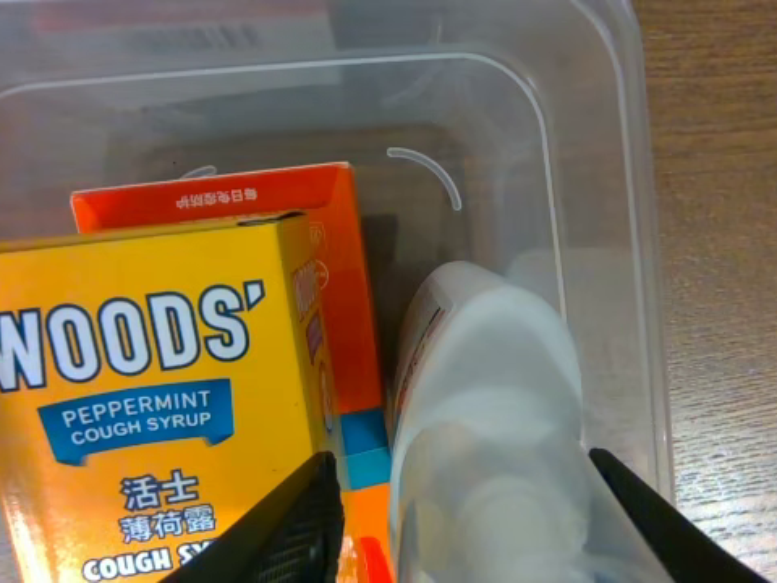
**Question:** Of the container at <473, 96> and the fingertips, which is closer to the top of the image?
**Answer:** The container at <473, 96>.

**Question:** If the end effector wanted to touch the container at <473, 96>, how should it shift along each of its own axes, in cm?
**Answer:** 0.3 cm to the right; 5.3 cm up; 12.4 cm forward.

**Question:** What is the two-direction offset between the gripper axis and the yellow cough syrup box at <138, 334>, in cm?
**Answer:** 5.7 cm to the left; 2.6 cm up.

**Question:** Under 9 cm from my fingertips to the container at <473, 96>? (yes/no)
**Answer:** No.

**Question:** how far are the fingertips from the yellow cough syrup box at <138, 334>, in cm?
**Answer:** About 6.3 cm.

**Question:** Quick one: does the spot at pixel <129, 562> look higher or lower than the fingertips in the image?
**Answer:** Lower.

